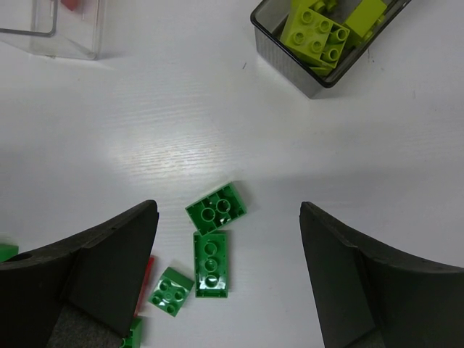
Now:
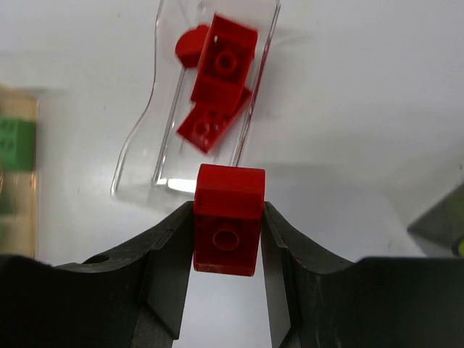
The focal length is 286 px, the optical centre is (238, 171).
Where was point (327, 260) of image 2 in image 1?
on the gripper
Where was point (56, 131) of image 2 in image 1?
out of view
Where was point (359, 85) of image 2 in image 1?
out of view
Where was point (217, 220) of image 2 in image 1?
moved
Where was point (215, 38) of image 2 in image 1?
out of view
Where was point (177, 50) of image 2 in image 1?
out of view
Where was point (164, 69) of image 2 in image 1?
out of view
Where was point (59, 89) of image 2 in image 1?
out of view
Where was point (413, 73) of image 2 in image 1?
out of view
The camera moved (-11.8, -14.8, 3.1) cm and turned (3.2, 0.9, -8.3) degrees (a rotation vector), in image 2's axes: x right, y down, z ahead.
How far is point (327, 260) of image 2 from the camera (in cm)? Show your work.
Same point in image 1: it moves with the camera, so can't triangulate
Estimated depth ≈ 7.3 cm
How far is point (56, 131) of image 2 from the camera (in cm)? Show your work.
Same point in image 1: out of view, so can't triangulate
Estimated depth ≈ 26.2 cm
